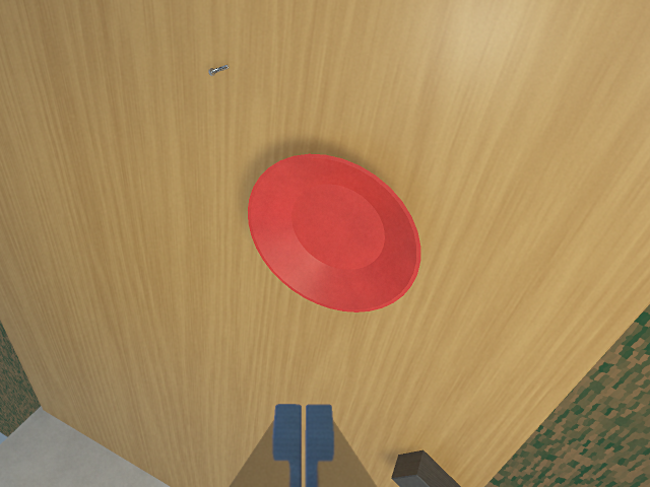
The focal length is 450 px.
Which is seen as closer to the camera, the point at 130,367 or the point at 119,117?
the point at 119,117

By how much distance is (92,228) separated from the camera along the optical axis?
1.669 ft

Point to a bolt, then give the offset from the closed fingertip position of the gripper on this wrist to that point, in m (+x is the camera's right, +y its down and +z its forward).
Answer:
(218, 69), offset (-0.072, -0.175, 0.210)

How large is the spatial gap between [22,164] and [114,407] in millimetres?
489

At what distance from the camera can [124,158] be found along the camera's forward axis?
1.385 feet

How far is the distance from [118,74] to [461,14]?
0.275 meters

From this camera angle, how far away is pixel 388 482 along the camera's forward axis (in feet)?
1.816

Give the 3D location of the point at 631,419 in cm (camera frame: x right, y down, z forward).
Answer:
(80.0, 46.1, 121.9)

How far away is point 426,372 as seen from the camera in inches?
16.53

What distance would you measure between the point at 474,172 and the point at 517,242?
0.059m

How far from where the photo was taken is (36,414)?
3.197 feet

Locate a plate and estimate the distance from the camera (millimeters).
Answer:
(334, 232), 366 millimeters

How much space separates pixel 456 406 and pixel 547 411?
77 mm

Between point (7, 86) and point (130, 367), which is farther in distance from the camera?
point (130, 367)

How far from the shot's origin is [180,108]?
36.2 cm

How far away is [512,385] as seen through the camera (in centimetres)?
38.6

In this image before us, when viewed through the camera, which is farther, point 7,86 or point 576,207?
point 7,86

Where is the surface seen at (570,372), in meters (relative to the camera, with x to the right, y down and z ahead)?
(0.188, 0.100, 0.356)

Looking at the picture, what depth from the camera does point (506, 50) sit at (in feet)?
0.828
